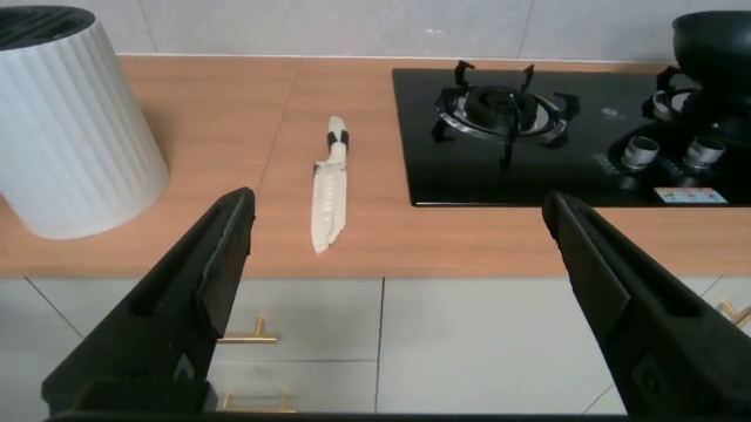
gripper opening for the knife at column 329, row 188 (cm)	4
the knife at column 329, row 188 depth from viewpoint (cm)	45
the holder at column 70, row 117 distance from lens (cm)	34
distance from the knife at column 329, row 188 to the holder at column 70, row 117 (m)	0.26
